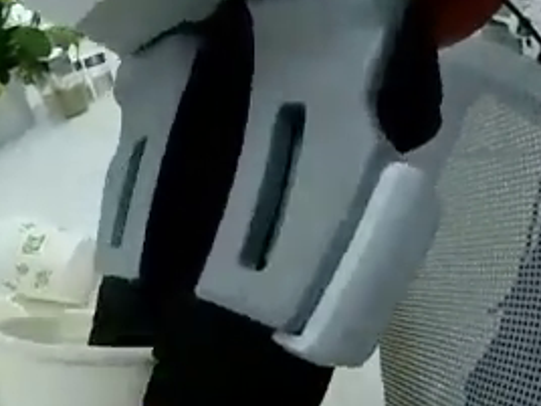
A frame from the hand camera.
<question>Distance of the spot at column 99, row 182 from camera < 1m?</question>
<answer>Yes.</answer>
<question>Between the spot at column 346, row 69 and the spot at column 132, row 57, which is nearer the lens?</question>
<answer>The spot at column 346, row 69.</answer>
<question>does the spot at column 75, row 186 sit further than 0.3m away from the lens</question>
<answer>Yes.</answer>
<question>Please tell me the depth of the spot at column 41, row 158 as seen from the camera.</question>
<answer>0.585m.</answer>
